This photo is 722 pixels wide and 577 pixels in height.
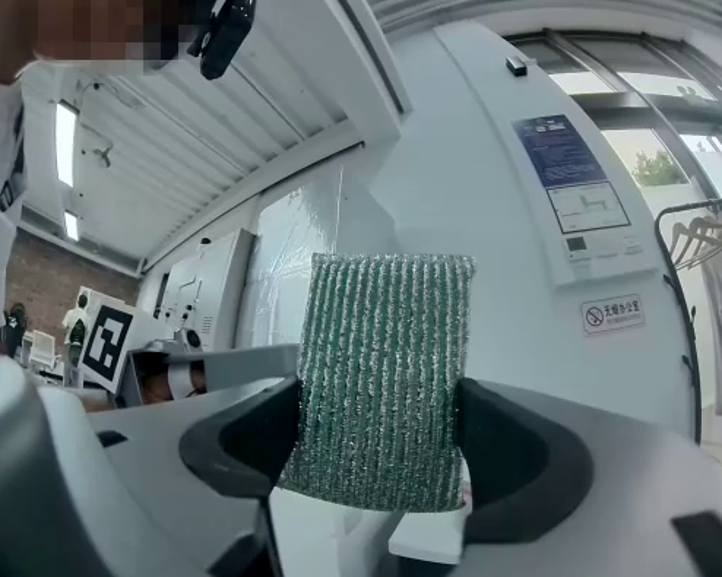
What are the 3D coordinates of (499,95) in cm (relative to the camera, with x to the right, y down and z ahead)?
(79.5, -111.2, 86.1)

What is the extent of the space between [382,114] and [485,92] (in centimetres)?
67.4

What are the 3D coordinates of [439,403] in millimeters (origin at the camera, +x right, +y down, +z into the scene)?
(31, 47, 81)

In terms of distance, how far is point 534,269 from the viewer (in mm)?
655

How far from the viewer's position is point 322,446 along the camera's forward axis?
0.265ft

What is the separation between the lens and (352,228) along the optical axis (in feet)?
2.041

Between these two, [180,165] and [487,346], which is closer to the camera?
[487,346]

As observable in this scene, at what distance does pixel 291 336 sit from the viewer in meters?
0.540

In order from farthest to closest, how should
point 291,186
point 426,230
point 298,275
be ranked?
point 291,186 → point 426,230 → point 298,275

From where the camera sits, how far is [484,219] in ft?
2.593

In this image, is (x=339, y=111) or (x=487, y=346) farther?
(x=339, y=111)

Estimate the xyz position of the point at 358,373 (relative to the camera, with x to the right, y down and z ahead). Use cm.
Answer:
(-0.1, 3.5, 8.8)

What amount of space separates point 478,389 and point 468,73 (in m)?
1.942

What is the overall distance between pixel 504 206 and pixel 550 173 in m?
0.253

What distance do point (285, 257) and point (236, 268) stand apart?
0.246 m

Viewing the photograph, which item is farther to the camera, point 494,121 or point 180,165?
point 180,165

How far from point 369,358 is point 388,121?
55.34 inches

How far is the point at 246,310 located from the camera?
2.330ft

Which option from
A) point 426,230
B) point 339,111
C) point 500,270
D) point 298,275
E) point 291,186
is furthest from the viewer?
point 291,186

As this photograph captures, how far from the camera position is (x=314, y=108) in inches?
48.18

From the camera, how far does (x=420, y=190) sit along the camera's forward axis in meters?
0.978

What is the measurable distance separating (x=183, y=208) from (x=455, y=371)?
10.568 feet

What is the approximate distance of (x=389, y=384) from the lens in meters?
0.084
